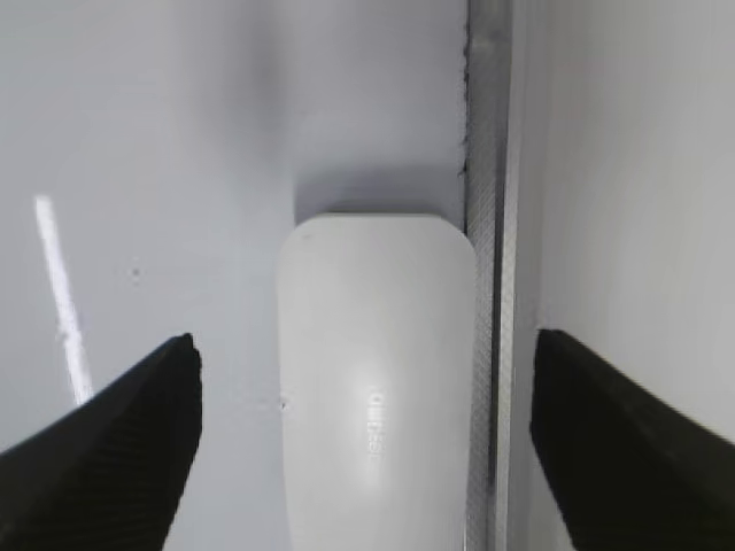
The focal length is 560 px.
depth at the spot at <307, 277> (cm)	21
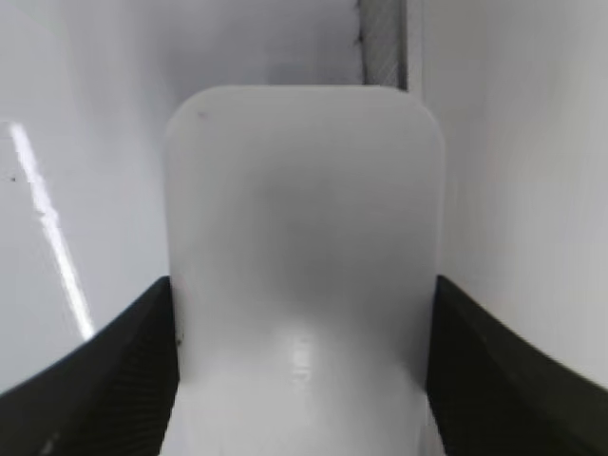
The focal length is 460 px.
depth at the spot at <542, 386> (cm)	7
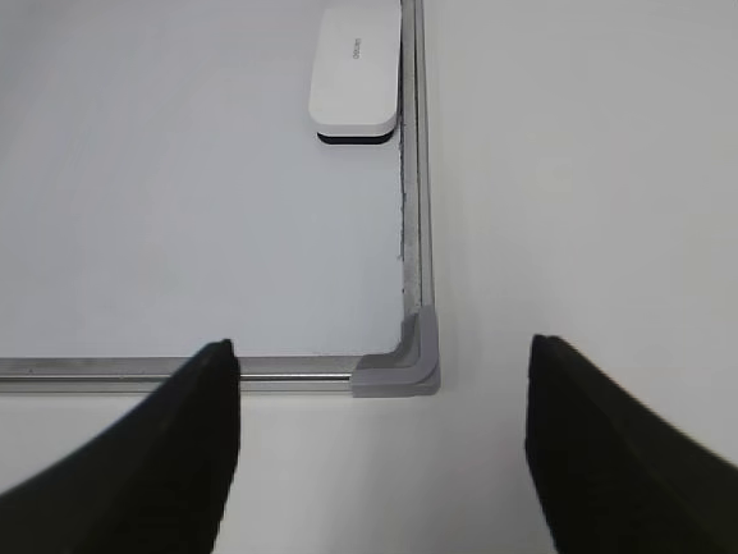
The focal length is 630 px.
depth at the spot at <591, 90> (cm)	46
